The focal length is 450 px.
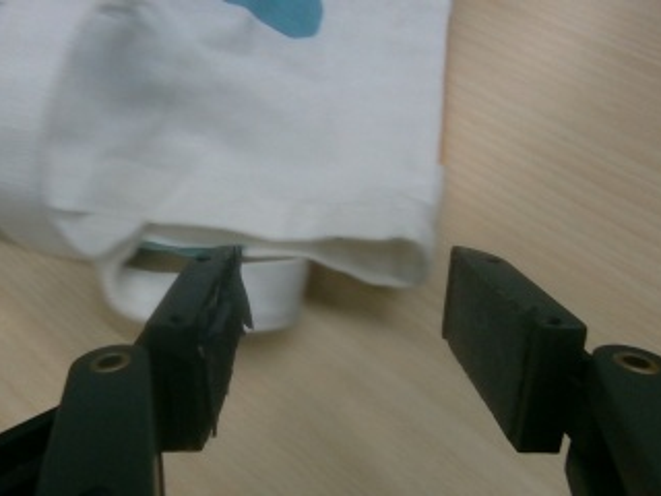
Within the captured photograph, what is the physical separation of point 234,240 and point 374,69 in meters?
0.129

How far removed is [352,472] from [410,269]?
75mm

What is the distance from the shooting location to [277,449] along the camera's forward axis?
0.494 ft

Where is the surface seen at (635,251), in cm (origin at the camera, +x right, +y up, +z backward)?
(14.0, -0.1, -21.5)

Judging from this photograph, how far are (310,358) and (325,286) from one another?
31 millimetres

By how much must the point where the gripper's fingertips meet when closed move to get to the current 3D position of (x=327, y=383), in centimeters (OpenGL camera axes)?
(-0.3, -4.3, -5.2)

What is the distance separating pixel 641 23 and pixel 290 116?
273 mm

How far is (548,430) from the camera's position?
7.5 centimetres

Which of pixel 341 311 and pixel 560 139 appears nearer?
pixel 341 311

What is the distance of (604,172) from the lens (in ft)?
0.791

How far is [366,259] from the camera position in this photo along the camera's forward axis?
17.4 cm

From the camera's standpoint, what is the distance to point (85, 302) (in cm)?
16.7

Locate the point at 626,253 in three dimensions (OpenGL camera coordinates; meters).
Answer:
(0.136, -0.002, -0.214)

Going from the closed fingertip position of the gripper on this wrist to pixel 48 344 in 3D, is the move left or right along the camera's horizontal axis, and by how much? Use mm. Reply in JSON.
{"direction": "left", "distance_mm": 105}

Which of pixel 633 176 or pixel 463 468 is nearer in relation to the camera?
pixel 463 468

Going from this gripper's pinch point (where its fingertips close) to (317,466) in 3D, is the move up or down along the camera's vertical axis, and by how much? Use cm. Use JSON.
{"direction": "down", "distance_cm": 6.6}

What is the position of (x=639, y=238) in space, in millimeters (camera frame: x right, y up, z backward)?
(145, 4, -220)

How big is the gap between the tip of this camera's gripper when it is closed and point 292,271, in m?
0.059

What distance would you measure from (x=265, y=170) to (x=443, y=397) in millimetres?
118

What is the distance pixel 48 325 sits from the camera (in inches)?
6.34

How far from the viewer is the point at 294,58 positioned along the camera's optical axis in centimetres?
23.6

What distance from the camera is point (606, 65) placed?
11.52 inches

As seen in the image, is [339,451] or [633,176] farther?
[633,176]

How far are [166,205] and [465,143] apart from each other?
155mm

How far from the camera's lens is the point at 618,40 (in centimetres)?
30.8
